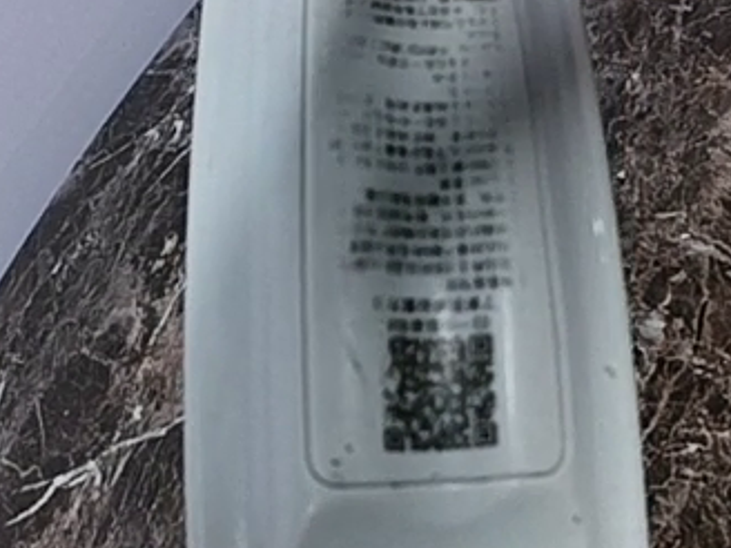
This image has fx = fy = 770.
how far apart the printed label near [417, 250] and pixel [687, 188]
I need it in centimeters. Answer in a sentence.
A string stretched from the printed label near [417, 250] to pixel [687, 188] would measure 26cm.

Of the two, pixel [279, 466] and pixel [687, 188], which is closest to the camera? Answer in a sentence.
Between pixel [279, 466] and pixel [687, 188], the one closer to the camera is pixel [279, 466].

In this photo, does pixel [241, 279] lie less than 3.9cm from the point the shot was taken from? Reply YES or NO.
NO.

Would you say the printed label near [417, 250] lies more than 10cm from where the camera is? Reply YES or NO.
NO.

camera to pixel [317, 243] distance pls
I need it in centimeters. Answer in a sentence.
By my estimate, pixel [317, 243] is 8cm from the camera.

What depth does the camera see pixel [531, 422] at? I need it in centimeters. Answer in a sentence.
The z-distance from the camera to pixel [531, 422] is 7cm.

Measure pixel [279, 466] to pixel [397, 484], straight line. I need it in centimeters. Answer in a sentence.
Between pixel [279, 466] and pixel [397, 484], the distance is 1cm.

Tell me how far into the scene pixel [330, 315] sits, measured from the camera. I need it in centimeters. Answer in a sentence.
The distance between the camera and pixel [330, 315] comes out to 7cm.

